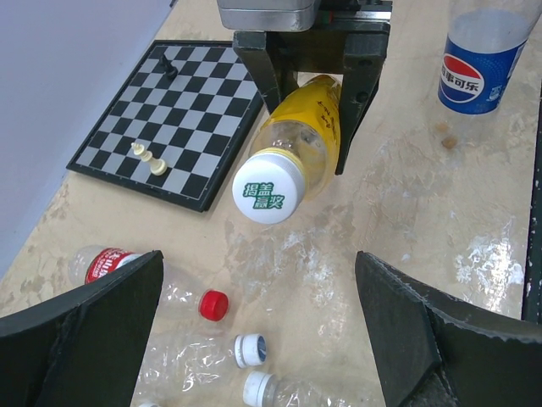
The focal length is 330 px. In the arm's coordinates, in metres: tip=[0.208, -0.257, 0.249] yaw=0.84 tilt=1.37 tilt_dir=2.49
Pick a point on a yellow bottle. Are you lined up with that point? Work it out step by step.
Yellow bottle: pixel (290, 164)
Spot straight below the gripper: (342, 334)
Error right in the picture ≈ 0.022 m, after correcting for the viewing angle (in raw pixels, the point is left of the landing spot)
Error up in the picture ≈ 0.035 m
Picture right, in the arm's axes = (cos(yaw), sin(yaw)) = (cos(0.84), sin(0.84)) = (0.667, 0.745)
Picture up, in the arm's axes = (-sin(yaw), cos(yaw)) = (-0.745, 0.667)
Move = error right · picture right + error up · picture up = 0.022 · (0.667, 0.745) + 0.035 · (-0.745, 0.667) = (-0.011, 0.040) m
New position = tip + move = (0.208, -0.257) + (-0.011, 0.040) = (0.197, -0.217) m
Distance to move = √((-0.011)² + 0.040²) = 0.041 m
Lined up (within 0.02 m)? 0.041 ≥ 0.02, so no
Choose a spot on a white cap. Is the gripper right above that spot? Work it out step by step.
White cap: pixel (268, 190)
Spot straight below the gripper: (342, 334)
Error right in the picture ≈ 0.011 m, after correcting for the viewing angle (in raw pixels, the point is left of the landing spot)
Error up in the picture ≈ 0.025 m
Picture right, in the arm's axes = (cos(yaw), sin(yaw)) = (cos(0.84), sin(0.84)) = (0.667, 0.745)
Picture up, in the arm's axes = (-sin(yaw), cos(yaw)) = (-0.745, 0.667)
Move = error right · picture right + error up · picture up = 0.011 · (0.667, 0.745) + 0.025 · (-0.745, 0.667) = (-0.011, 0.025) m
New position = tip + move = (0.208, -0.257) + (-0.011, 0.025) = (0.197, -0.232) m
Distance to move = √((-0.011)² + 0.025²) = 0.027 m
Lined up (within 0.02 m)? 0.027 ≥ 0.02, so no
